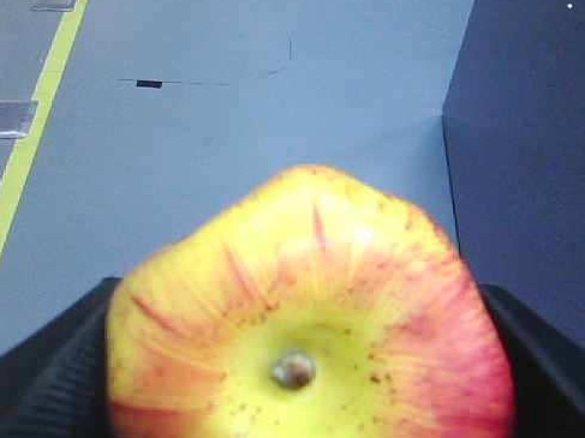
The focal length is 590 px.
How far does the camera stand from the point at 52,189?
52.20 inches

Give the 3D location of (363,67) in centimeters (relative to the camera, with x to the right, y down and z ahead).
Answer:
(18.1, -38.7, 148.8)

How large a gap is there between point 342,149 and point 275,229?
1273 mm

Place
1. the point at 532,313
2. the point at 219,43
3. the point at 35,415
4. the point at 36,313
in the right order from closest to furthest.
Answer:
1. the point at 35,415
2. the point at 532,313
3. the point at 36,313
4. the point at 219,43

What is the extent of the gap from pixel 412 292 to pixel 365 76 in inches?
56.23

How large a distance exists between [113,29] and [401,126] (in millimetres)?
820

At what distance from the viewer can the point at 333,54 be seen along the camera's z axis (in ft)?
4.958

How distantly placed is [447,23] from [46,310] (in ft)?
3.929

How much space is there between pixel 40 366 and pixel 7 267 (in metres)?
1.262

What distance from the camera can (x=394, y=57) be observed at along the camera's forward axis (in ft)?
4.932

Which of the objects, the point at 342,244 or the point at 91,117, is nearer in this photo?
the point at 342,244

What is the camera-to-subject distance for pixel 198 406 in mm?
100

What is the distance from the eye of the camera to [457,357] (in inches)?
4.01

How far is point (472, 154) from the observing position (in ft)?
3.695

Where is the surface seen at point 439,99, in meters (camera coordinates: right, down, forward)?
(0.359, -0.294, 1.427)

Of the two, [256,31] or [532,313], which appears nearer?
[532,313]

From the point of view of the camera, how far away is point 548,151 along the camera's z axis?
763mm

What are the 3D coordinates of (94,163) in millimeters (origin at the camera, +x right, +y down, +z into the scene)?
(-451, -127, 1358)

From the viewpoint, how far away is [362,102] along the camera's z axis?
142.9 centimetres

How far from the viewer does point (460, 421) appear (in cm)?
9.9

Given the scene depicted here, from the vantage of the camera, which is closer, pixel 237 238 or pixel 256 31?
pixel 237 238

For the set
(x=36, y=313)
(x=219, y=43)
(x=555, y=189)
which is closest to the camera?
(x=555, y=189)
